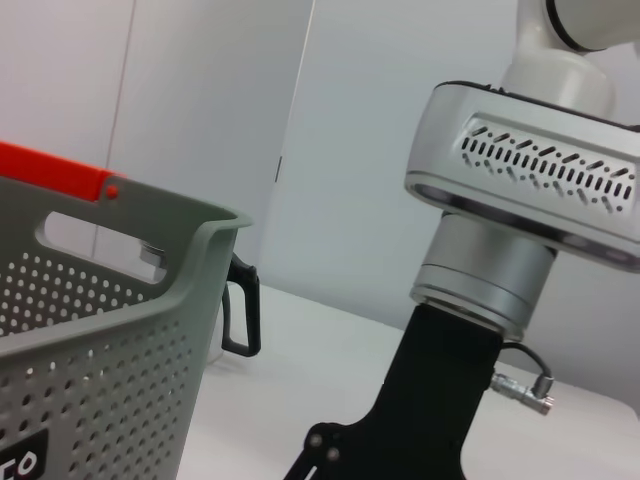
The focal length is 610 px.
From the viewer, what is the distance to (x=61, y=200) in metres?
0.429

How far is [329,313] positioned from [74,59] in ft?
1.703

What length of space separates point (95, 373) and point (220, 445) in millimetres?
246

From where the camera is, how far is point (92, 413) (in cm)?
26.3

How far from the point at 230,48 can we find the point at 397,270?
1.368ft

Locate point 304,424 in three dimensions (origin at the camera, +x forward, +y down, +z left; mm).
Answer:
(545, 161, 8)

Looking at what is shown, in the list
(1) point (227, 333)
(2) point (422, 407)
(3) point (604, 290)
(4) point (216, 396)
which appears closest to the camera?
(2) point (422, 407)

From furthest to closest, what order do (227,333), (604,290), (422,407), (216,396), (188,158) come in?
(604,290) > (188,158) > (227,333) > (216,396) > (422,407)

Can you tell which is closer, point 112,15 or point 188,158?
point 112,15

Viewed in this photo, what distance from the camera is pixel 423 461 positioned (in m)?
0.308

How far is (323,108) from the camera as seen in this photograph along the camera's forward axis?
0.959 m

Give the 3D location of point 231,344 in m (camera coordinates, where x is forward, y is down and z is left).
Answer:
(0.635, 0.105, 0.085)

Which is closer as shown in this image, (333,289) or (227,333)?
(227,333)

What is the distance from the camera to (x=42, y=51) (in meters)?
0.514

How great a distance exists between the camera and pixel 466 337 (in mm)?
309

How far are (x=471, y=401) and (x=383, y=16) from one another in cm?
73.8

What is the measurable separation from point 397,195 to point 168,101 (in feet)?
1.309

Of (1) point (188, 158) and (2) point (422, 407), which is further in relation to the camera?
(1) point (188, 158)

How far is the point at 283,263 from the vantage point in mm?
1009

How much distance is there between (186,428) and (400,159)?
659 millimetres

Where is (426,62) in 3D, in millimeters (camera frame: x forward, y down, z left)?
(906, -269, -168)

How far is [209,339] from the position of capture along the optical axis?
35.5cm

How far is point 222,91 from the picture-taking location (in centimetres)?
78.0
